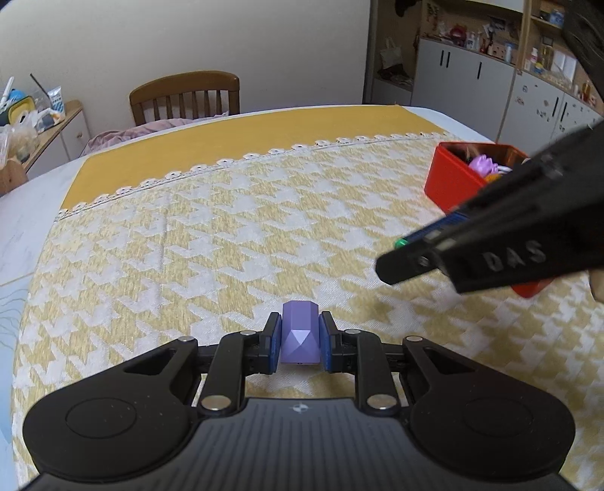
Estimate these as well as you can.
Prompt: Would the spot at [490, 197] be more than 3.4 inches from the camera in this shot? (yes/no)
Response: Yes

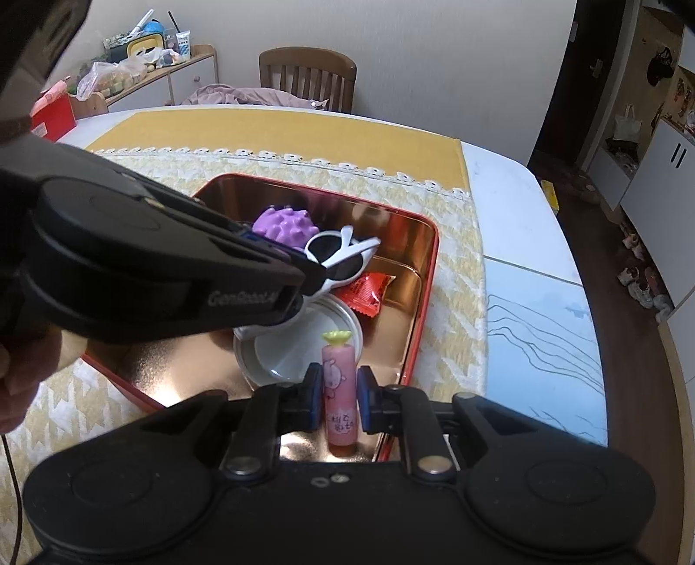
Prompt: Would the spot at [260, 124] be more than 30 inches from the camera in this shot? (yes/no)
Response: No

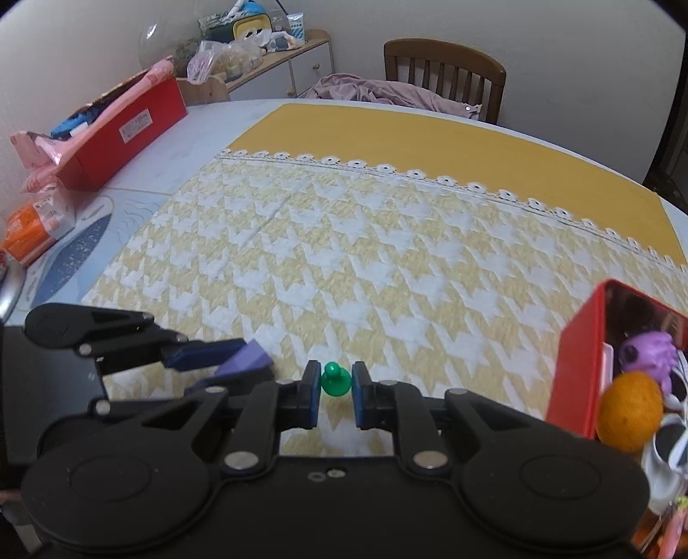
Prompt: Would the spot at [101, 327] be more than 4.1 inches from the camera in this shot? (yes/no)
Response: Yes

